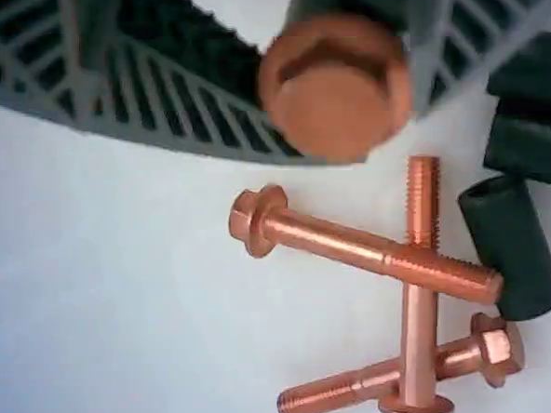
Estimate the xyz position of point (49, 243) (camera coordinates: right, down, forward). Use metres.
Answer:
(-0.111, 0.018, 0.204)

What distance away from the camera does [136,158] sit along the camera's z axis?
0.224 m

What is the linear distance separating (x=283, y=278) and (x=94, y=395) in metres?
0.107

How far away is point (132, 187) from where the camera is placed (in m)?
0.220

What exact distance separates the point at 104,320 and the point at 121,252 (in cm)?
3.3

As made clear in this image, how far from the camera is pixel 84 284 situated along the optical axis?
20.5 centimetres

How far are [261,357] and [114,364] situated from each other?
72 mm

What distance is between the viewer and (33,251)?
0.202 meters

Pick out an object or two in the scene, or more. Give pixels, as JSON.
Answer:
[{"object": "black sleeve", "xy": [510, 248]}, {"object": "copper bolt", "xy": [335, 85]}]

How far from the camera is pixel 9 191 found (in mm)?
204

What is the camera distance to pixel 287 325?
0.227 metres

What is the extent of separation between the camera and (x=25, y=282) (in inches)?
7.81

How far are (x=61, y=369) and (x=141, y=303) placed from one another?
45 mm

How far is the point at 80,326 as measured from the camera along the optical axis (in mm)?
201

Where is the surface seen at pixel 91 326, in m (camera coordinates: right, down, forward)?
(-0.088, 0.058, 0.202)
